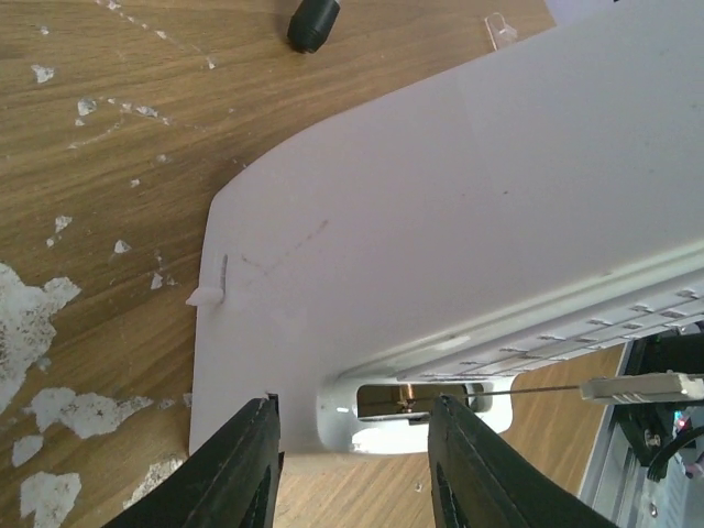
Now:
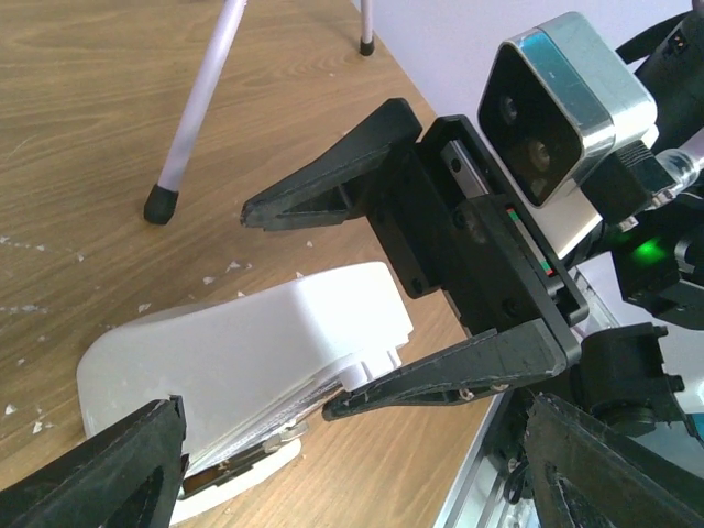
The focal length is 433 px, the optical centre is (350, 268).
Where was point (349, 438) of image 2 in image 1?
hidden
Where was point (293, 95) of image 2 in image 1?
out of view
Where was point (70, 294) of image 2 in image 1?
[199, 108]
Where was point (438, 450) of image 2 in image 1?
[579, 406]
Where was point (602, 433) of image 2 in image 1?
on the gripper
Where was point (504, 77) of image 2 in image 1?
moved
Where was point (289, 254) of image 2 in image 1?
hidden
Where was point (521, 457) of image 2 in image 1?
[656, 430]
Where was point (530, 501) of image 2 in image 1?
[663, 482]
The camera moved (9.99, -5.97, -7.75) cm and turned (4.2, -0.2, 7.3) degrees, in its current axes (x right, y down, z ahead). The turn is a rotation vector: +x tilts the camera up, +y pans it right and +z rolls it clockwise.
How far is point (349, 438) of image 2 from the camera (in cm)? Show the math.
Same point in image 1: hidden, so can't triangulate
Estimated depth ≈ 32.9 cm
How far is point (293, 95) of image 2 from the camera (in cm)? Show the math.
Same point in image 1: out of view, so can't triangulate
Estimated depth ≈ 45.5 cm
